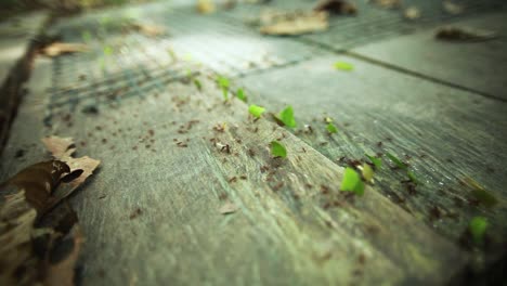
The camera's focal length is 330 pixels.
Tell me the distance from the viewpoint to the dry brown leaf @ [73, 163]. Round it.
approximately 7in
